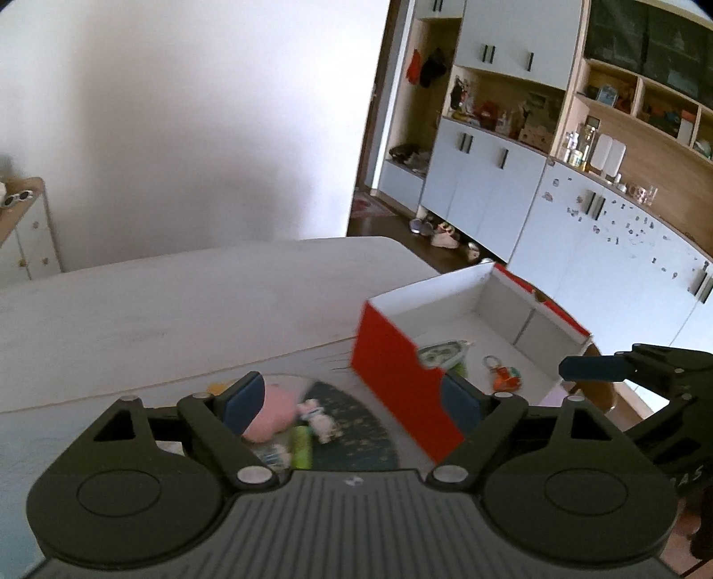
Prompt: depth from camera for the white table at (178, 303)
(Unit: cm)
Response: 44.5 cm.

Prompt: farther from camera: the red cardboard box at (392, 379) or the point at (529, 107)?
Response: The point at (529, 107).

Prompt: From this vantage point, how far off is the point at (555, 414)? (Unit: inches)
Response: 3.0 in.

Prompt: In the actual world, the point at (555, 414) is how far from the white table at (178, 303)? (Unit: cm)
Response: 48.3 cm.

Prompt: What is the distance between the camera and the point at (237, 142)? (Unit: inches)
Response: 40.4 in.

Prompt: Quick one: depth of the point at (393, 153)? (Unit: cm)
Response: 290.0 cm.

